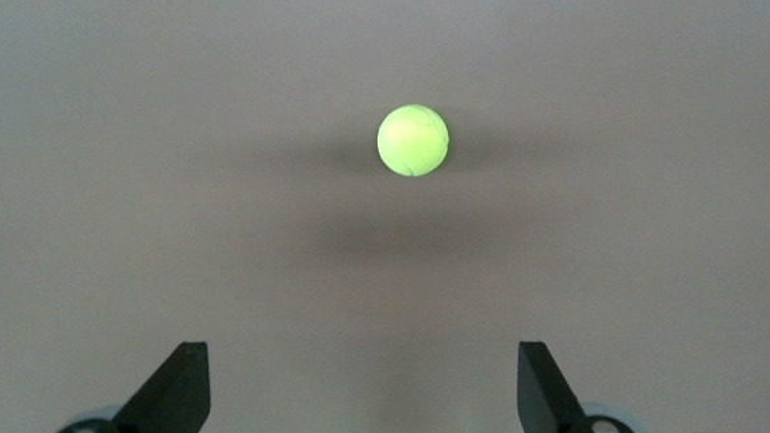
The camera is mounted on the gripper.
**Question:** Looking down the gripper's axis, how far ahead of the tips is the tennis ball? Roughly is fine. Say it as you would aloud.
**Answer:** twelve inches

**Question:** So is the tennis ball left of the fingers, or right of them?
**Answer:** right

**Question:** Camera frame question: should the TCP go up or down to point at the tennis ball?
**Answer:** up

